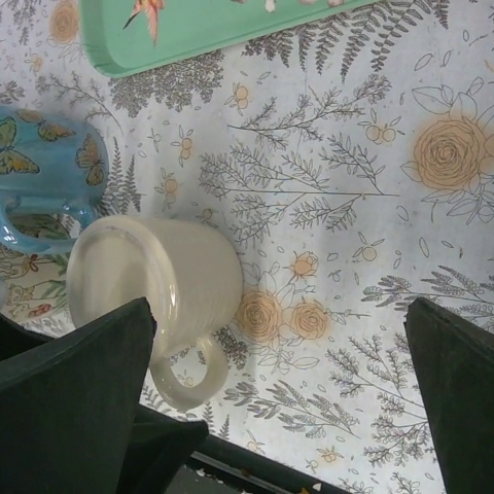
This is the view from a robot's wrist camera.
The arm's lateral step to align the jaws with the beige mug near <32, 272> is 21 cm left.
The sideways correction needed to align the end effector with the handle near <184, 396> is 7 cm left.
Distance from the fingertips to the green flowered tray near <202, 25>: 27 cm.
